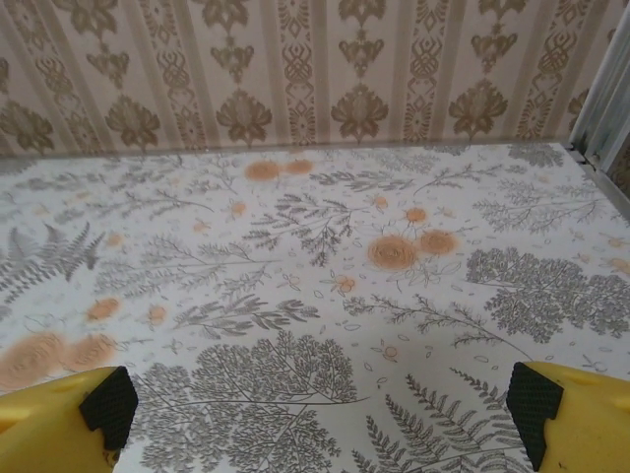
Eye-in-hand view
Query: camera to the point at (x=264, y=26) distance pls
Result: 40.2 centimetres
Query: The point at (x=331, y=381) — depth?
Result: 24.7 centimetres
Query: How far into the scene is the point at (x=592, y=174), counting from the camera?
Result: 39.5 centimetres
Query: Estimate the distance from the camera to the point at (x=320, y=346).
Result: 26.6 centimetres
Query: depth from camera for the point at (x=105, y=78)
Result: 44.2 centimetres
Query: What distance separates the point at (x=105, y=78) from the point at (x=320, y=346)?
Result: 40.0 centimetres
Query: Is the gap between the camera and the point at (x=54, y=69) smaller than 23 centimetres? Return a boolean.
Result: False
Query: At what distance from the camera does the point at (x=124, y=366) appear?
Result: 26.1 centimetres
